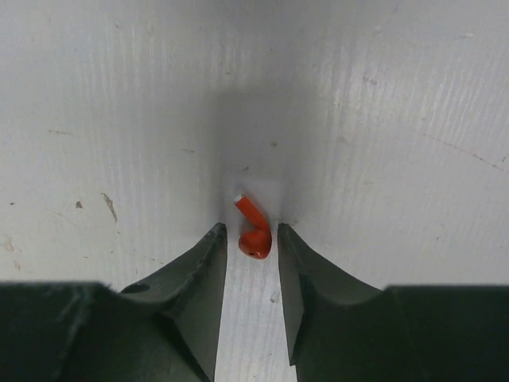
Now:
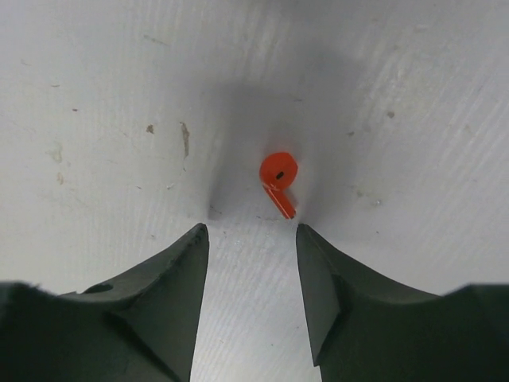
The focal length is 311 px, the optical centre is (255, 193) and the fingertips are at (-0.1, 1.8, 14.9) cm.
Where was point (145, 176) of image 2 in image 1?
[87, 246]
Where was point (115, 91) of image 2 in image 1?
[40, 181]
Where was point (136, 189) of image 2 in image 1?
[84, 259]
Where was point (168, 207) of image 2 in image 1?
[116, 268]
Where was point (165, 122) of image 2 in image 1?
[88, 196]
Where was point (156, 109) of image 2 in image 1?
[78, 187]
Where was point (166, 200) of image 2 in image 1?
[113, 263]
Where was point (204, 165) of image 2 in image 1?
[133, 224]
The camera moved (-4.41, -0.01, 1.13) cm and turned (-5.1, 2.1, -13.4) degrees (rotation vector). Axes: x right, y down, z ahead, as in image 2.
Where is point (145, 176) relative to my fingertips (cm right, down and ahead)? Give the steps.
Same point in image 1: (87, 246)
Lens distortion: small
Without the rotation = (87, 246) rotated by (5.1, -2.1, 13.4) degrees = (68, 177)
Parallax in x = 68 − 145 = -77 px
Pixels from centre = 68 − 255 = -187 px
Depth = (focal length × move right − pixels from centre × move ahead) ÷ parallax = (311 × (-4.41) − (-187) × 1.13) ÷ (-77) = (-1371.51 − (-211.31)) ÷ (-77) = -1160.2 ÷ (-77) = 15.1 cm
Right of the camera = (x − centre x) × depth ÷ focal length = (145 − 255) × 15.1 ÷ 311 = -5.3 cm
Down from the camera = (y − centre y) × depth ÷ focal length = (176 − 193) × 15.1 ÷ 311 = -0.8 cm
From the fingertips = (right, down, depth) − fingertips = (-5.3, -0.8, 15.1) − (-0.1, 1.8, 14.9) = (-5.2, -2.6, 0.2) cm
If I closed now, would that point be between the fingertips? no
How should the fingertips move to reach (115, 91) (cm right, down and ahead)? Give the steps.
Same point in image 1: (40, 181)
Lens distortion: small
Without the rotation = (40, 181) rotated by (5.1, -2.1, 13.4) degrees = (32, 100)
Parallax in x = 32 − 115 = -83 px
Pixels from centre = 32 − 255 = -223 px
Depth = (focal length × move right − pixels from centre × move ahead) ÷ parallax = (311 × (-4.41) − (-223) × 1.13) ÷ (-83) = (-1371.51 − (-251.99)) ÷ (-83) = -1119.52 ÷ (-83) = 13.5 cm
Right of the camera = (x − centre x) × depth ÷ focal length = (115 − 255) × 13.5 ÷ 311 = -6.1 cm
Down from the camera = (y − centre y) × depth ÷ focal length = (91 − 193) × 13.5 ÷ 311 = -4.4 cm
From the fingertips = (right, down, depth) − fingertips = (-6.1, -4.4, 13.5) − (-0.1, 1.8, 14.9) = (-6.0, -6.2, -1.4) cm
If I closed now, would that point be between the fingertips? no
